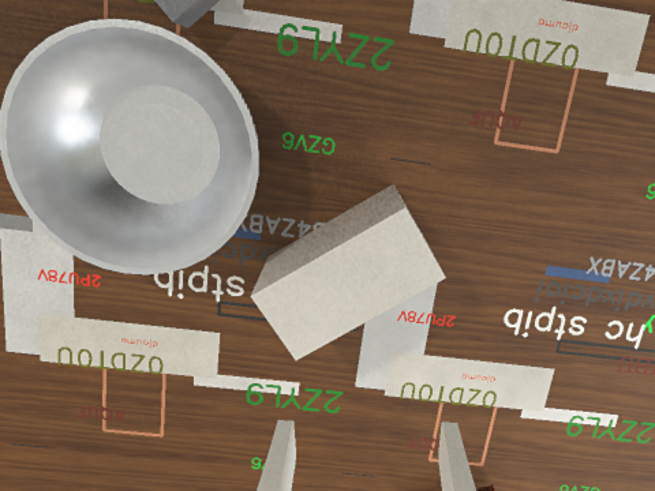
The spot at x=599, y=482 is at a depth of 13.0 in.
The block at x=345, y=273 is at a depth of 9.2 in.
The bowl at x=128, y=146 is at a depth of 10.8 in.
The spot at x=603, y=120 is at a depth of 10.5 in.
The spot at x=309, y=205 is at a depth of 11.2 in.
